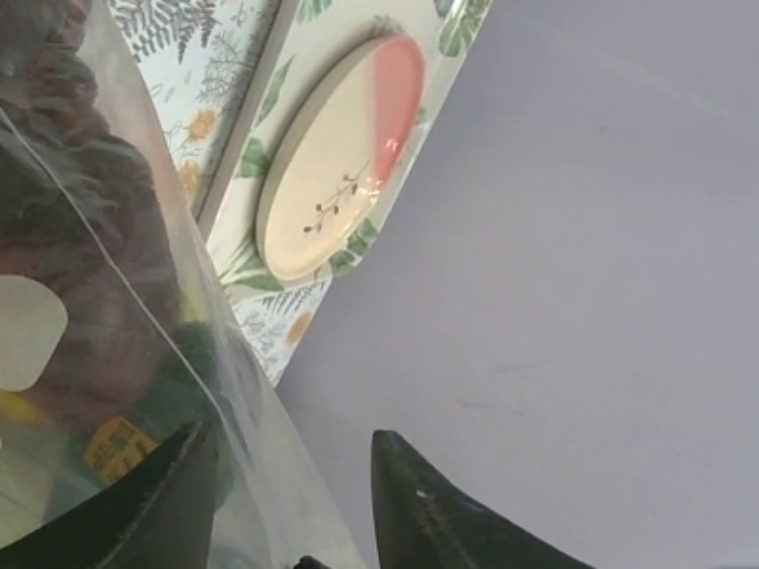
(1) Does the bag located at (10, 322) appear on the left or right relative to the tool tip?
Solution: Left, no doubt.
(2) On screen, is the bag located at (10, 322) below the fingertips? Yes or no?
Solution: No.
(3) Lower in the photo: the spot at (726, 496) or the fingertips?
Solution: The spot at (726, 496) is lower in the photo.
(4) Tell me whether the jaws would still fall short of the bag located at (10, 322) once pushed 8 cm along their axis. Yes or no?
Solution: No.
